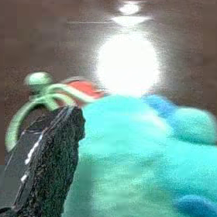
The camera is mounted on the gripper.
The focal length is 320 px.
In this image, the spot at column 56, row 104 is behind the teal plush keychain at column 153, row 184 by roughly seventy millimetres.
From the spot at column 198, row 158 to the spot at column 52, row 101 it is one hundred two millimetres.
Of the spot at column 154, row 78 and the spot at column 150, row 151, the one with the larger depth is the spot at column 154, row 78.
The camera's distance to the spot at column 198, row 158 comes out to one hundred twenty-six millimetres.
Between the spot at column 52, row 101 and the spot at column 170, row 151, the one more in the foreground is the spot at column 170, row 151.
